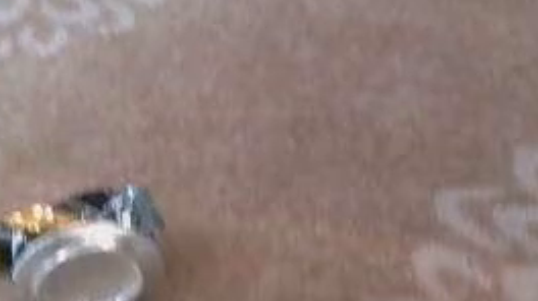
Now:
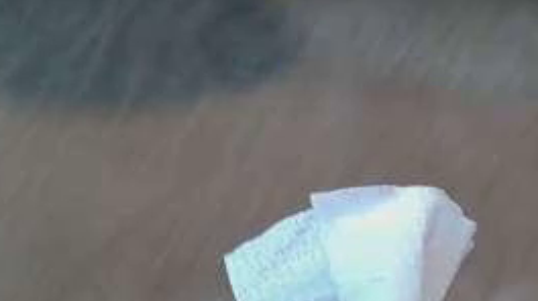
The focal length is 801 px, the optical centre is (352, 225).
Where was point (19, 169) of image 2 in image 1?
[424, 13]
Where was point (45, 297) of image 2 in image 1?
[454, 119]
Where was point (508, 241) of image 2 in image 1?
out of view
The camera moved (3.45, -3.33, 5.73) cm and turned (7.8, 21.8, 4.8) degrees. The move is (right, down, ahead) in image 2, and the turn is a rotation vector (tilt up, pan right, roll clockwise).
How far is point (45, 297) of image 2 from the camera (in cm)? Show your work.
In image 1: (454, 119)
Lens distortion: small
Corrected for the turn = (454, 119) rotated by (-7.8, -21.8, -4.8) degrees = (140, 233)
Parallax in x = 140 - 45 = 95 px
Pixels from centre = 140 - 352 = -212 px
Depth = (focal length * move right - pixels from centre * move ahead) / parallax = (801 * 3.45 - (-212) * 5.73) / 95 = (2763.45 - (-1214.76)) / 95 = 3978.21 / 95 = 41.9 cm
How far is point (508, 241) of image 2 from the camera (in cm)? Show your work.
In image 1: out of view, so can't triangulate
Depth by eye: about 50.6 cm
